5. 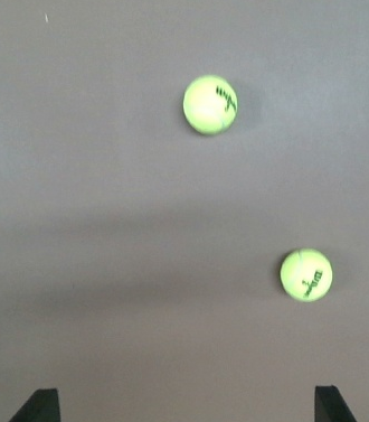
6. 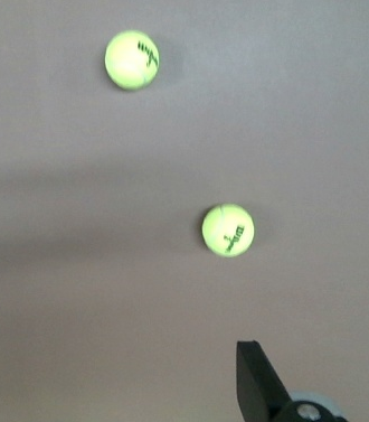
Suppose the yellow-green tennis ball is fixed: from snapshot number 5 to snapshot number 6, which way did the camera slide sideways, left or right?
Right.
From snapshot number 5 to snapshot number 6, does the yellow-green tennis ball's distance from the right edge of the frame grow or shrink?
Grow.
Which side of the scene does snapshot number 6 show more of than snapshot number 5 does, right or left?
Right.
